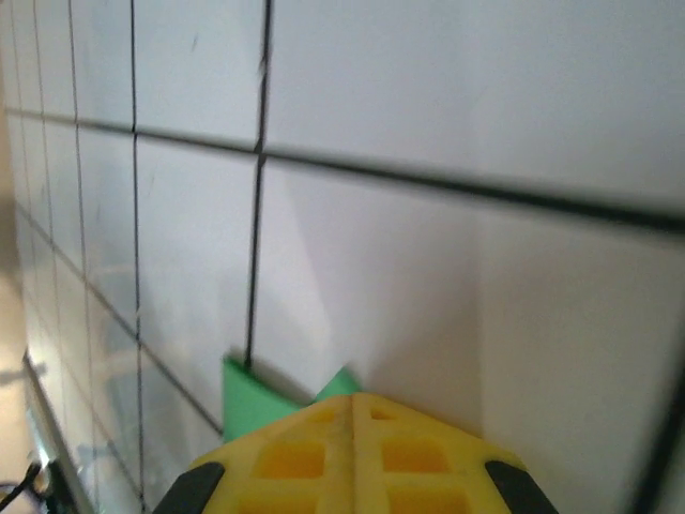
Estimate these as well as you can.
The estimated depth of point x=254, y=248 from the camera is 12.4 centimeters.
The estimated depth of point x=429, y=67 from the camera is 7.5 centimeters.
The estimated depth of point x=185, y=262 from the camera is 15.9 centimeters.
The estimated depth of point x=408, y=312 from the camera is 8.5 centimeters.
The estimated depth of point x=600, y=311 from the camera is 6.0 centimeters.
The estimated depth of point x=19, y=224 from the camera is 47.5 centimeters.
